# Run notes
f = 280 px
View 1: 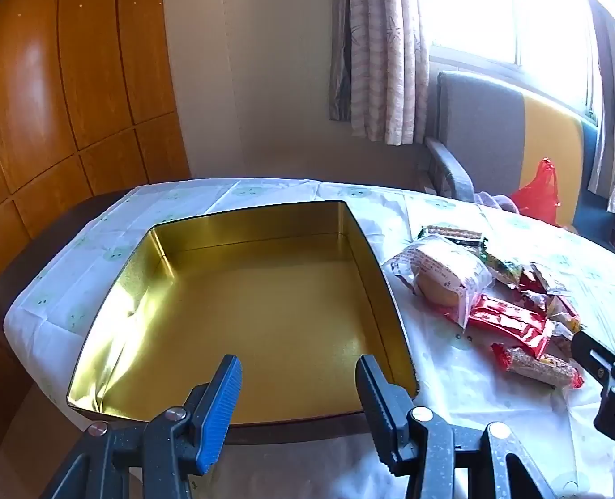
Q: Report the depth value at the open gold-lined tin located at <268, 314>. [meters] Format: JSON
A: {"value_m": 0.273}
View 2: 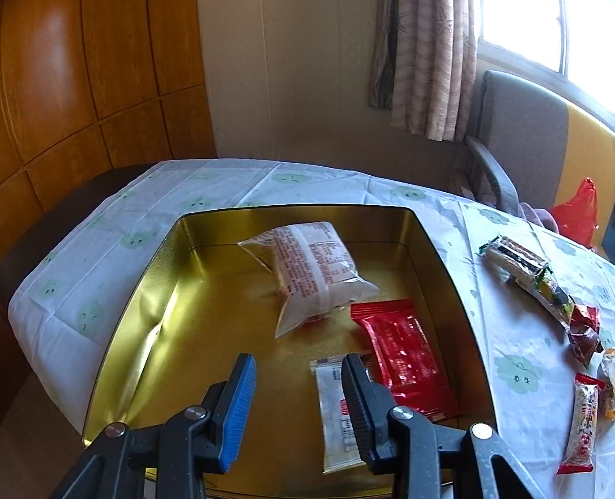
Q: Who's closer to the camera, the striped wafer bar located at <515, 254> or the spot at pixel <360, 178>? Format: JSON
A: {"value": "striped wafer bar located at <515, 254>"}
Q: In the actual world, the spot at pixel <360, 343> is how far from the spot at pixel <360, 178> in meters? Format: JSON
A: {"value_m": 0.334}
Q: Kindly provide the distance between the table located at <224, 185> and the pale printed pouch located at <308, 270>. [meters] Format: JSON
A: {"value_m": 0.332}
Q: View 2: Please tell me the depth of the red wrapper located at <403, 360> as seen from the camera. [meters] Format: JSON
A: {"value_m": 0.192}
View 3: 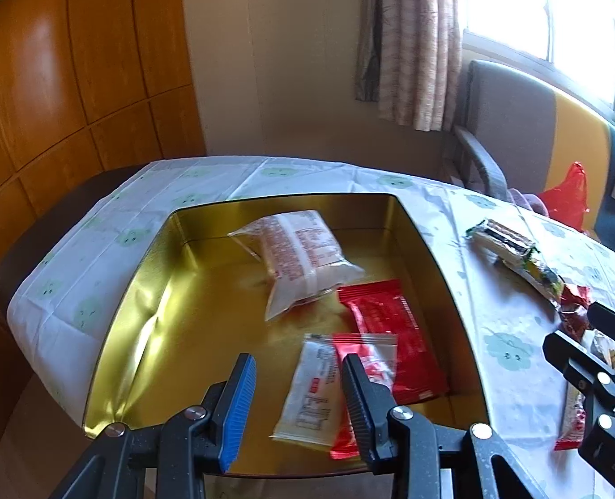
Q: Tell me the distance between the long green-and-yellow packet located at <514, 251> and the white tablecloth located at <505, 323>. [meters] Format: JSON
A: {"value_m": 0.097}
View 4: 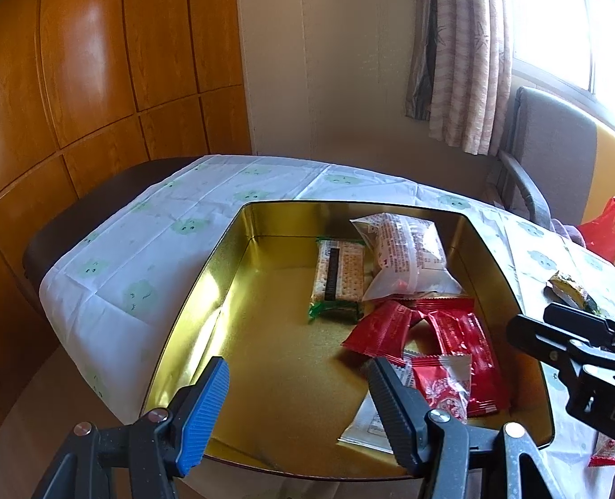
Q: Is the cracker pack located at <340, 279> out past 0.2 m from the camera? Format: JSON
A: {"value": true}
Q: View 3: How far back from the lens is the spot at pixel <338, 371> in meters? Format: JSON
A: {"value_m": 0.188}
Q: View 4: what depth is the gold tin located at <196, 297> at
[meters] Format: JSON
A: {"value_m": 0.219}
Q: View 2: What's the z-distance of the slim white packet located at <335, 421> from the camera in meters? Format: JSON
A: {"value_m": 0.161}
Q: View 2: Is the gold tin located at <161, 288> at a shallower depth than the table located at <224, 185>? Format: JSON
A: {"value": true}
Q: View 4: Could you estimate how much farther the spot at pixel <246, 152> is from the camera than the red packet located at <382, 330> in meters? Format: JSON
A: {"value_m": 1.508}
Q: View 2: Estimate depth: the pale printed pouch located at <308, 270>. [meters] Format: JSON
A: {"value_m": 0.221}
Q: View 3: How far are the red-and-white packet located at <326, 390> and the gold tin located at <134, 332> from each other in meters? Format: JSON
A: {"value_m": 0.183}
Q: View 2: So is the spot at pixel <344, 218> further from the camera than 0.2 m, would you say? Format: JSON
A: {"value": true}
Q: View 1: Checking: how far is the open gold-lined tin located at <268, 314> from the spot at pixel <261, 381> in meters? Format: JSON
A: {"value_m": 0.076}
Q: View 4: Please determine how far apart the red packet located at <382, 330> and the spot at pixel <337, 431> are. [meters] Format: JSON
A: {"value_m": 0.086}
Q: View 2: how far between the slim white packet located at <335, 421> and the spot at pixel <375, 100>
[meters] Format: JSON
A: {"value_m": 1.312}
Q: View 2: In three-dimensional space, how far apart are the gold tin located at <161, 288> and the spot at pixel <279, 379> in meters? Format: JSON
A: {"value_m": 0.155}
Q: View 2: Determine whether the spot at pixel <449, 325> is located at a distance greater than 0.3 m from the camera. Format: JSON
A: {"value": false}
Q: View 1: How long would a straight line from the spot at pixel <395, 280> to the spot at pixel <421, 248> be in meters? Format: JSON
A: {"value_m": 0.054}
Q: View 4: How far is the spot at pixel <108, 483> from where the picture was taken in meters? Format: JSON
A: {"value_m": 0.041}
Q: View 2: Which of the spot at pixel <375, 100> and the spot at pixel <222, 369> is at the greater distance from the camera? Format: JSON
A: {"value": "spot at pixel <375, 100>"}
